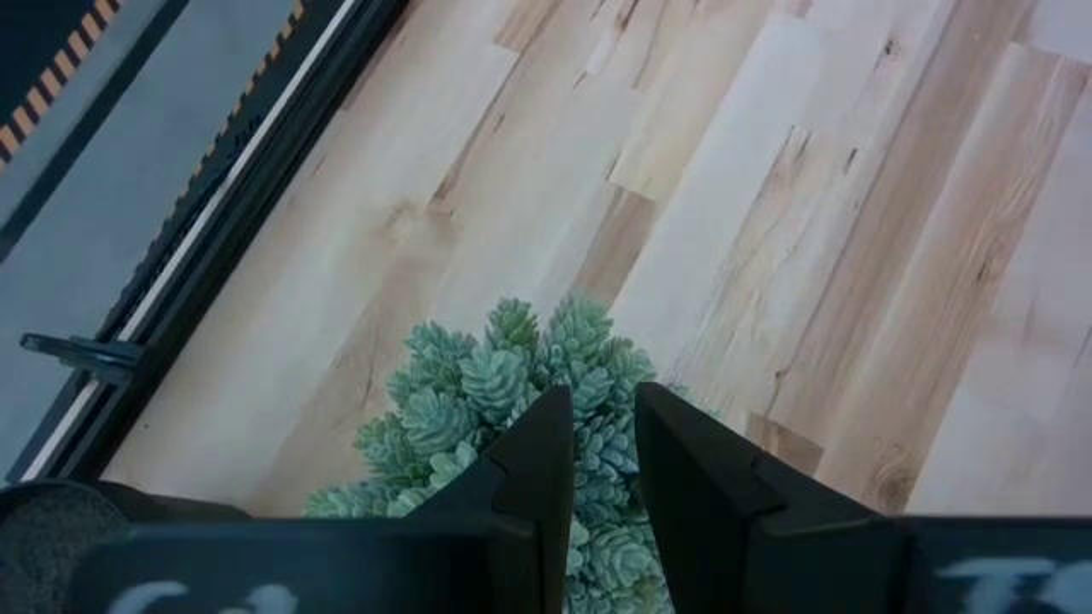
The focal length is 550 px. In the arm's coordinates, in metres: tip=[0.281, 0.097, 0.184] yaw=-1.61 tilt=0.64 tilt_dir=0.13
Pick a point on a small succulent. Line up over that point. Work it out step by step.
Small succulent: pixel (511, 384)
Spot straight below the gripper: (611, 436)
Offset right in the picture ≈ -0.032 m
Offset up in the picture ≈ 0.016 m
Picture right, in the arm's axes = (cos(yaw), sin(yaw)) = (cos(-1.61), sin(-1.61)) = (-0.039, -0.999)
Picture up, in the arm's axes = (-sin(yaw), cos(yaw)) = (0.999, -0.039)
Move = offset right · picture right + offset up · picture up = -0.032 · (-0.039, -0.999) + 0.016 · (0.999, -0.039) = (0.017, 0.031) m
Goal = tip + move = (0.281, 0.097) + (0.017, 0.031) = (0.298, 0.128) m
Length of the move = √(0.017² + 0.031²) = 0.035 m
Lined up before moving (within 0.02 m)? 0.035 ≥ 0.02, so no
